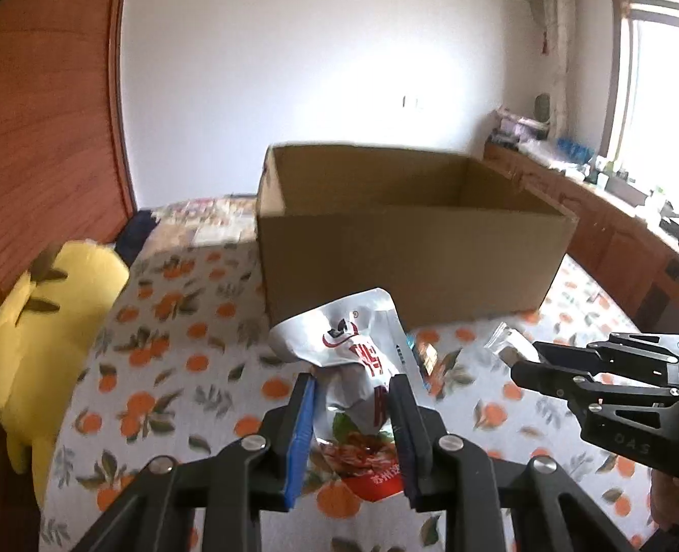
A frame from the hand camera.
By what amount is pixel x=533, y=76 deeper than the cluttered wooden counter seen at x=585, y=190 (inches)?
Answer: 19.4 inches.
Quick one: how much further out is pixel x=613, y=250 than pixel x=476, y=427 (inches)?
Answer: 32.9 inches.
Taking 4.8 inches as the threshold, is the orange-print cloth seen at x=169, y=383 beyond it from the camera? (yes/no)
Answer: Yes.
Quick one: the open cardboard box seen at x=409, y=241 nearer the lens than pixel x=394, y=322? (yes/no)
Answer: No.
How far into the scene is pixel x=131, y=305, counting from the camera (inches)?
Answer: 11.7 inches.
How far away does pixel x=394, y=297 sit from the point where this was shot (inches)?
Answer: 10.2 inches.
